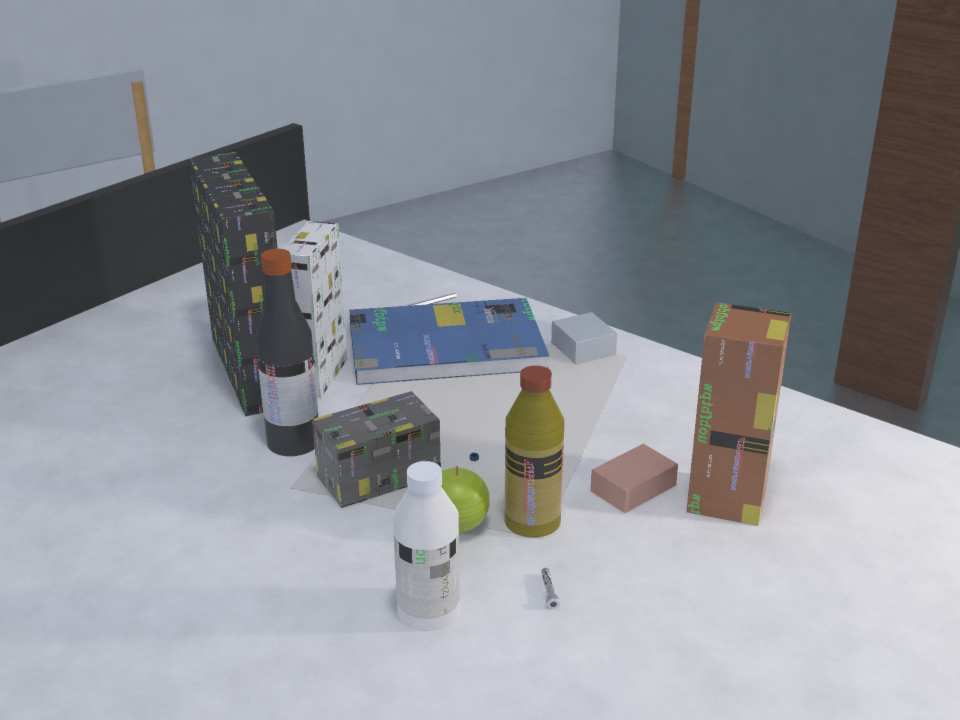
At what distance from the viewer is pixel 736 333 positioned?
44.24 inches

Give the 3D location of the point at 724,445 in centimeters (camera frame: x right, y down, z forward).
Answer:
(24.1, 8.4, 117.3)

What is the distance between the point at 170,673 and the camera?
102.8cm

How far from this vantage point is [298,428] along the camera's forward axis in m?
1.302

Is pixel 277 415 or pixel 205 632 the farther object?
pixel 277 415

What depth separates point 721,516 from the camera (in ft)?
3.980

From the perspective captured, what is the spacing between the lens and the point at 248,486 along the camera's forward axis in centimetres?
126.8

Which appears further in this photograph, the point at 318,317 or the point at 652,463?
the point at 318,317

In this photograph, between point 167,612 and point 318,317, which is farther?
point 318,317

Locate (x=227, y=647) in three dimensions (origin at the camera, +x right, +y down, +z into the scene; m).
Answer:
(-0.224, 0.255, 1.055)

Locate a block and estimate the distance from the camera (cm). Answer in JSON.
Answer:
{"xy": [634, 478], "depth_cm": 122.8}

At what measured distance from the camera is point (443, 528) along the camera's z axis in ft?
3.359

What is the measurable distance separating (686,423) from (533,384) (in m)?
0.322

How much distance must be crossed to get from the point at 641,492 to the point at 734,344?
0.201 metres

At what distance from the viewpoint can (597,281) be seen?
12.295 feet

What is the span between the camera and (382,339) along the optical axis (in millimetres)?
1506

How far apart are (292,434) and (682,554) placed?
17.34 inches

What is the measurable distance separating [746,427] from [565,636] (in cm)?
27.3
